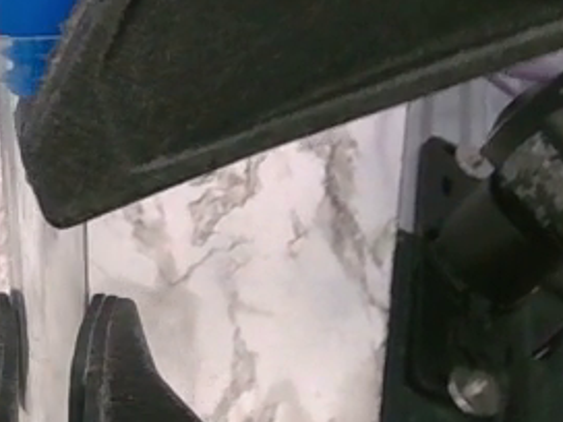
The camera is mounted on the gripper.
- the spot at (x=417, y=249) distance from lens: 54.7 centimeters
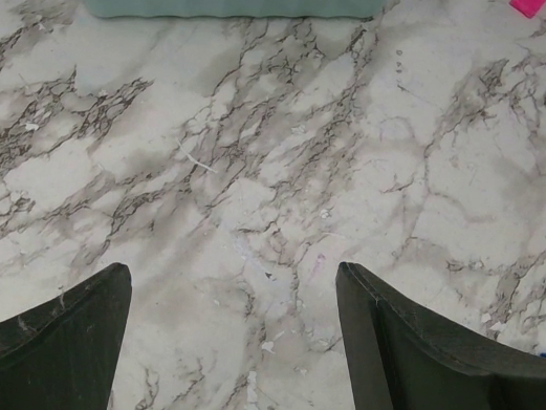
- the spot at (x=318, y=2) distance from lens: 36.3 centimeters
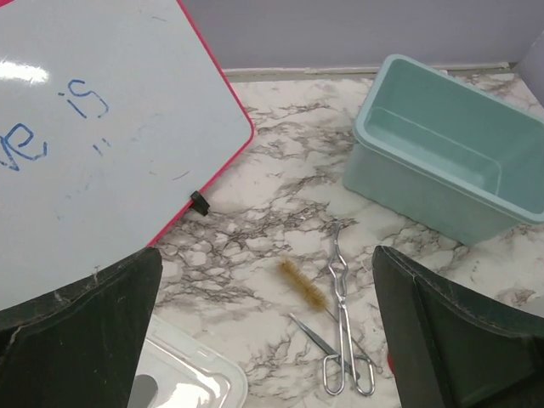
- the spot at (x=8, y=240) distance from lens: 38.9 centimeters
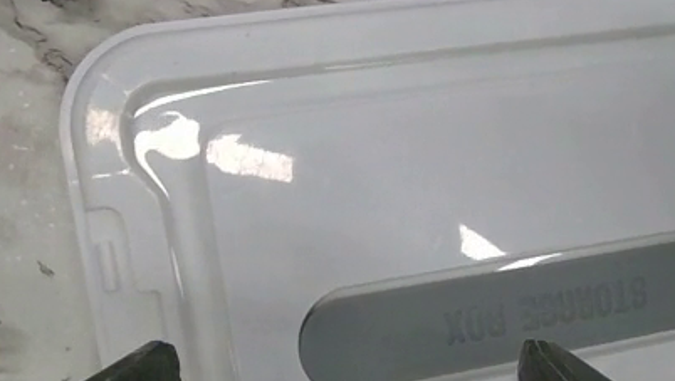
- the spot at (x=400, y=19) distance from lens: 25.3 centimeters
